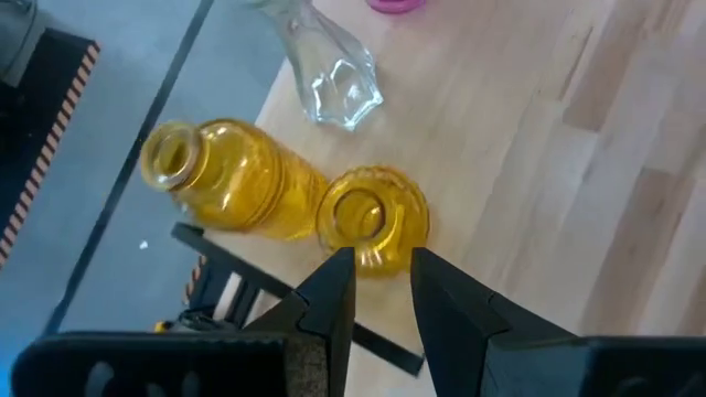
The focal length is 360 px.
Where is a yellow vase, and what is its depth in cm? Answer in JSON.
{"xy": [248, 189], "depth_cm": 18.5}
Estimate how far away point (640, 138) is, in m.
0.347
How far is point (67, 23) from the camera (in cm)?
197.5
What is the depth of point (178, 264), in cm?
149.1
